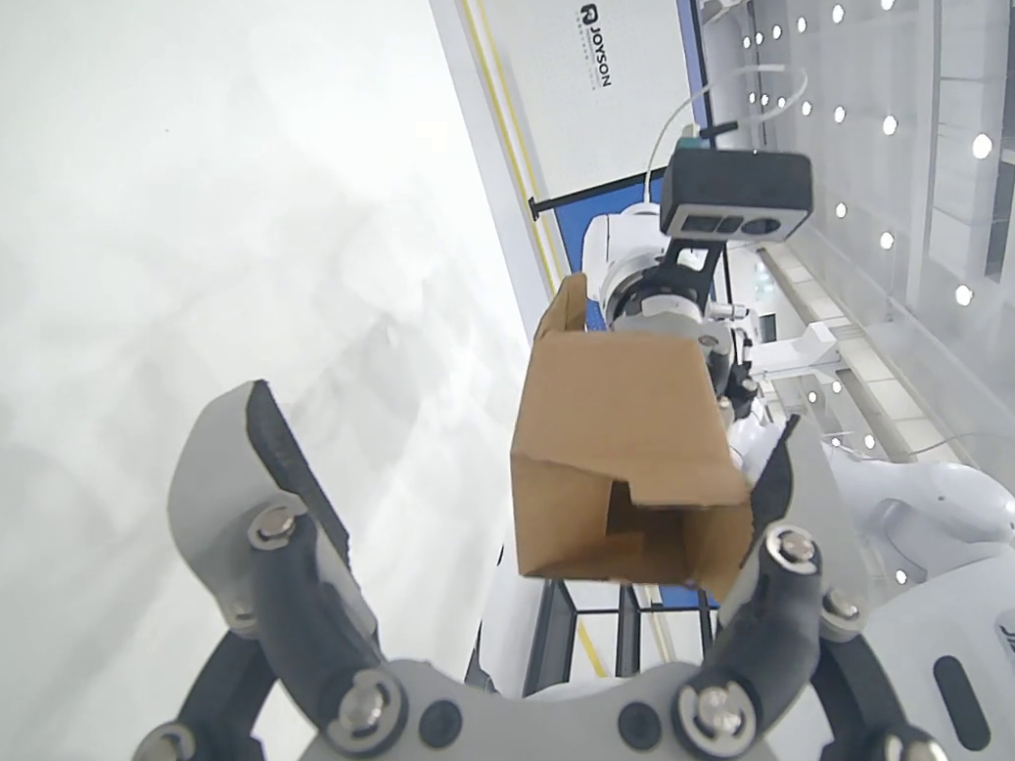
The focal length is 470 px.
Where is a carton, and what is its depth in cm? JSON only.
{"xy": [622, 458], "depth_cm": 16.3}
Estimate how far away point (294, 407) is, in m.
0.279
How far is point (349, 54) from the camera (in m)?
0.373
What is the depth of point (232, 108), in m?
0.257
